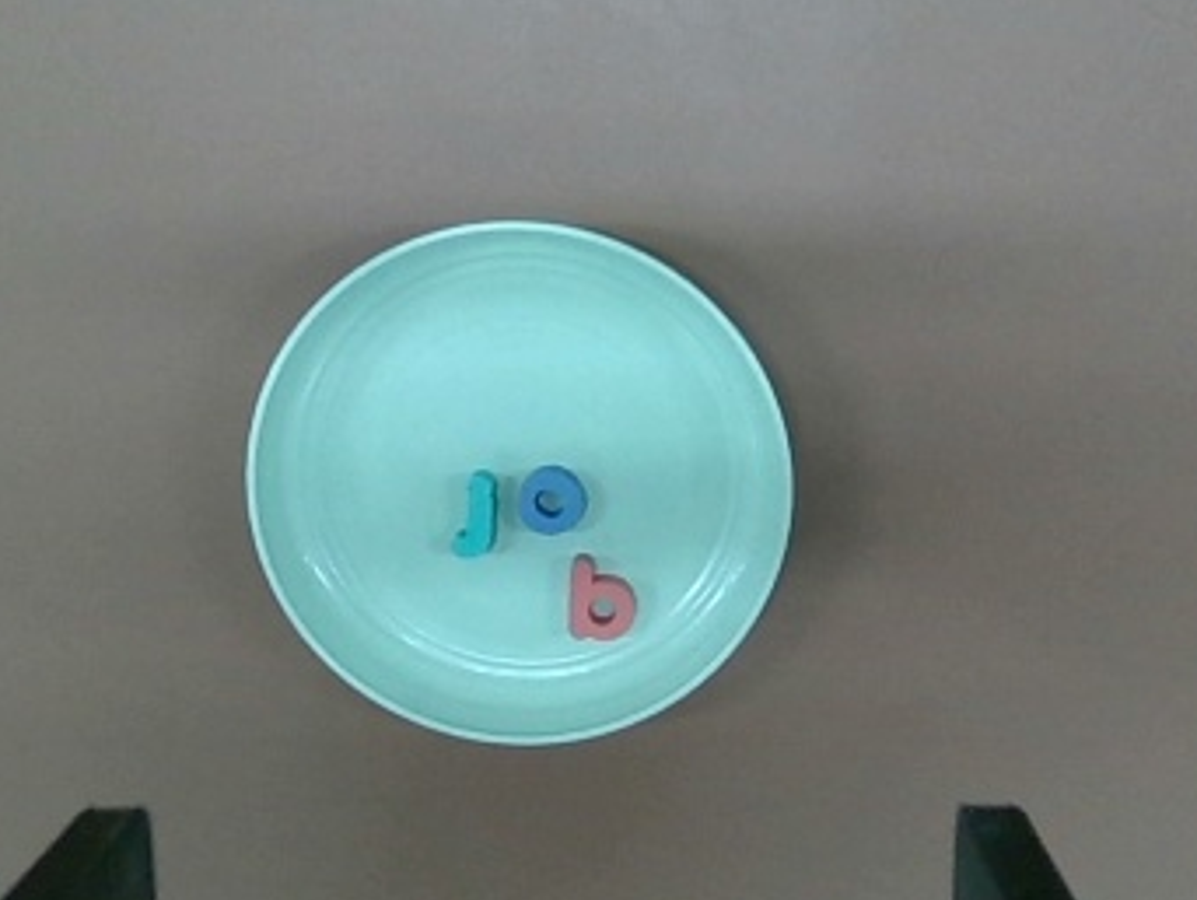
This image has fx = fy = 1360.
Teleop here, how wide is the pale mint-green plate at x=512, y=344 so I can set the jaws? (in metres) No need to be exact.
Approximately 0.20 m.
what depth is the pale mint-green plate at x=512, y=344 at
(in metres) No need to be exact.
The depth is 0.50 m.
